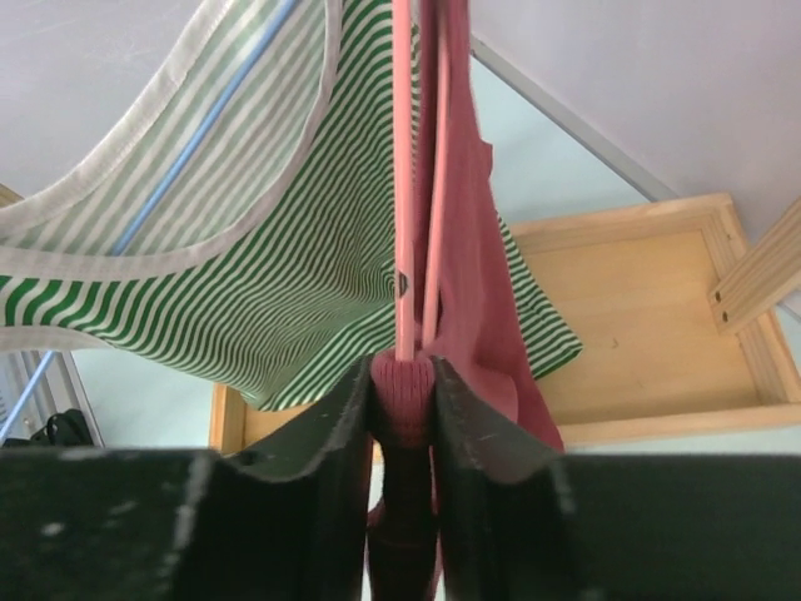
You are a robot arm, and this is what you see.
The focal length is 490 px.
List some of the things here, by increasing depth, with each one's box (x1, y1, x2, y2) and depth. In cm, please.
- green striped fabric: [0, 0, 581, 409], 32.9 cm
- wooden tray: [210, 194, 801, 453], 53.2 cm

